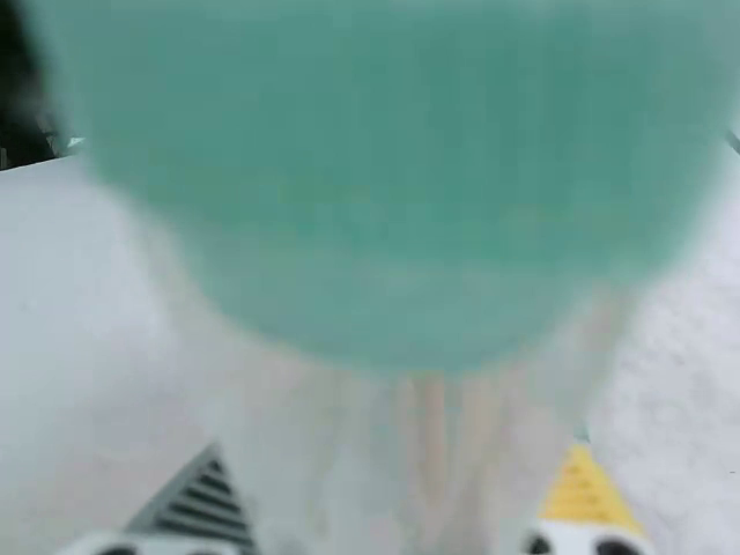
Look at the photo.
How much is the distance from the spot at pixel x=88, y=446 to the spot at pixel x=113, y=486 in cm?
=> 2.6 centimeters
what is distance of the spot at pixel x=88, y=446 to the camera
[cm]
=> 24.1 centimeters
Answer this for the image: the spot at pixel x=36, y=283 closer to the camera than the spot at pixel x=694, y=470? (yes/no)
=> no
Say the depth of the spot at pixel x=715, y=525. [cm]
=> 20.9 centimeters
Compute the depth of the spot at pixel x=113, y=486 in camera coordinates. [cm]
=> 22.8 centimeters
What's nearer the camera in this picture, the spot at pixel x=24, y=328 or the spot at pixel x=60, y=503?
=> the spot at pixel x=60, y=503
